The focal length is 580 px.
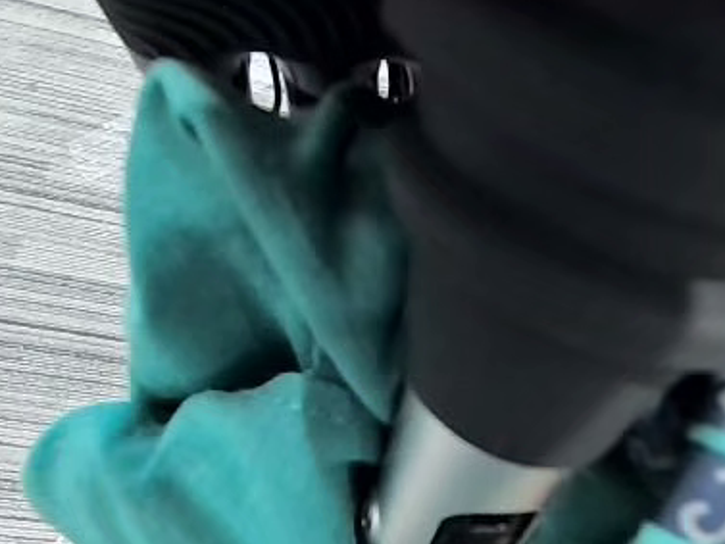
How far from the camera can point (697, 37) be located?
5.0cm

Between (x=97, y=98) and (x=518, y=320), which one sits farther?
(x=97, y=98)

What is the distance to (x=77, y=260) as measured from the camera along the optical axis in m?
0.725

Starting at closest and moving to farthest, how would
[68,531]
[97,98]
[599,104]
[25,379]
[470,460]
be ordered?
[599,104] → [470,460] → [68,531] → [25,379] → [97,98]

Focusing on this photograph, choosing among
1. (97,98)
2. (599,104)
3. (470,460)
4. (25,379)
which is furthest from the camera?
(97,98)

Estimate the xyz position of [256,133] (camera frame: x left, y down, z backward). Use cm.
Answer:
(1.5, -1.9, -8.6)

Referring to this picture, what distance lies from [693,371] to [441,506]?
3.9 centimetres

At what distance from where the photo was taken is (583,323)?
0.060m

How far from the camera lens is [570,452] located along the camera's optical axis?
71mm

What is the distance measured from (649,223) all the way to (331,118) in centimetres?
4.8

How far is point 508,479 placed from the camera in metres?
0.076

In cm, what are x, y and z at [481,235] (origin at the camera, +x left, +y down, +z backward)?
(-1.3, -0.4, -6.1)

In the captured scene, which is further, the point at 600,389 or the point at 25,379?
the point at 25,379

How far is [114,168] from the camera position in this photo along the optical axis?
79.6 centimetres

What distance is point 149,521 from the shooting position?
0.092m

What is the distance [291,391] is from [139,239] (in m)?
0.033

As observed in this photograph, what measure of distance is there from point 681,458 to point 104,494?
9.1 centimetres

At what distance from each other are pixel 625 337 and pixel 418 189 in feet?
0.090

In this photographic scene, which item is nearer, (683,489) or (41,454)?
(683,489)

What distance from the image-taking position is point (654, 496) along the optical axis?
7.6 centimetres

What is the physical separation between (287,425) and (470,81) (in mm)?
54

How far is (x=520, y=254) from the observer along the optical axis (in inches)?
2.37

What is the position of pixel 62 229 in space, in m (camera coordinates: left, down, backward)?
(0.362, -0.047, -0.742)
